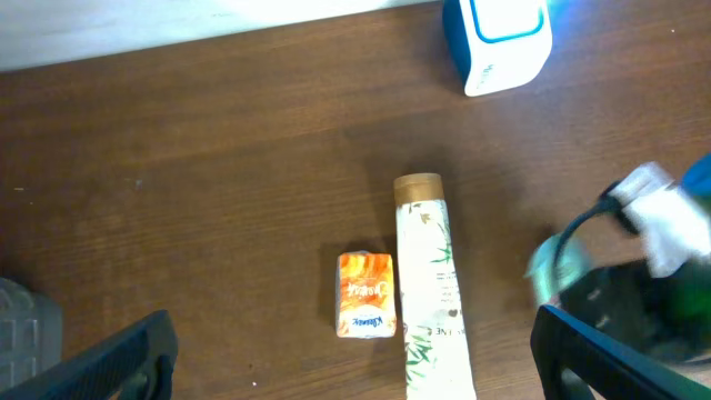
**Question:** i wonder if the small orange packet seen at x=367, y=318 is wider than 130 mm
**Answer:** no

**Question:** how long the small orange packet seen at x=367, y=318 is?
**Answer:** roughly 77 mm

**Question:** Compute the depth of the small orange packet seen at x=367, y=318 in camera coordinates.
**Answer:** roughly 333 mm

